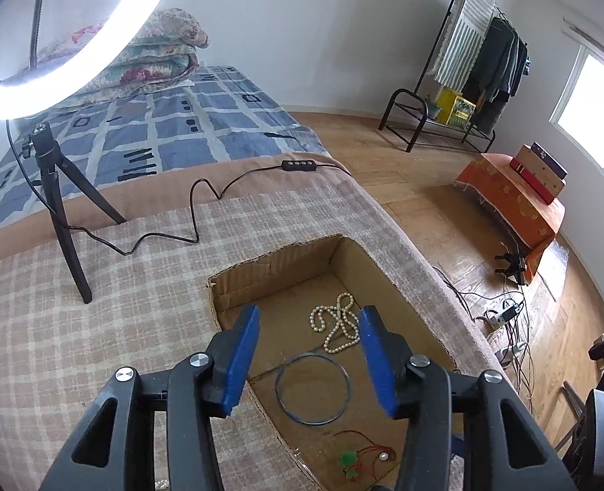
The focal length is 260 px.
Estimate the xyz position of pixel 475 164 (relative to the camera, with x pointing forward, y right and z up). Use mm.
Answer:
(1228, 1024, 482)

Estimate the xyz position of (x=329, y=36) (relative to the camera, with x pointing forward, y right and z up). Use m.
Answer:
(1.225, 0.160, 1.298)

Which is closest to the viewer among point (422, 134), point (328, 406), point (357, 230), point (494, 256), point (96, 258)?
point (328, 406)

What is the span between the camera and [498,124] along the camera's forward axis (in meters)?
2.02

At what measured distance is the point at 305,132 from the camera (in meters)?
0.63

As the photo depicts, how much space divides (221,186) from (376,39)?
174.0 centimetres

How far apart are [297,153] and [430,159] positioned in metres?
1.50

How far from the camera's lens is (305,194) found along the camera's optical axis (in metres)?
0.43

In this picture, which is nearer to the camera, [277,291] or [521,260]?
[277,291]

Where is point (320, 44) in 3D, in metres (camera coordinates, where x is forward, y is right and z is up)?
(1.257, 0.108, 1.244)

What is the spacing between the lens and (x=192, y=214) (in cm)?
34.1

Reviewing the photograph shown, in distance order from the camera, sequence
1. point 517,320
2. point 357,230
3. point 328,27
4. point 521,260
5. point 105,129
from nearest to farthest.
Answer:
point 357,230 → point 105,129 → point 517,320 → point 521,260 → point 328,27

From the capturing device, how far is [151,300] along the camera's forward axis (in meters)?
0.25

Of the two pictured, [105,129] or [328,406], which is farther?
[105,129]

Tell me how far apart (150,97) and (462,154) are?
246.8cm

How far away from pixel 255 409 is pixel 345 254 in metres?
0.20

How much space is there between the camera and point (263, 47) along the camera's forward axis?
1145 mm

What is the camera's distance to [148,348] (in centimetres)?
21.6

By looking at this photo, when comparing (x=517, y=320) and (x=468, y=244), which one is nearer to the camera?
(x=517, y=320)

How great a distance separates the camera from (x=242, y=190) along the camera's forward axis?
405 mm

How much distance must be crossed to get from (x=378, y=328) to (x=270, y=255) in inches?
6.70

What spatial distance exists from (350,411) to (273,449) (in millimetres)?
84

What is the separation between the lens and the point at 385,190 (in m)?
1.15
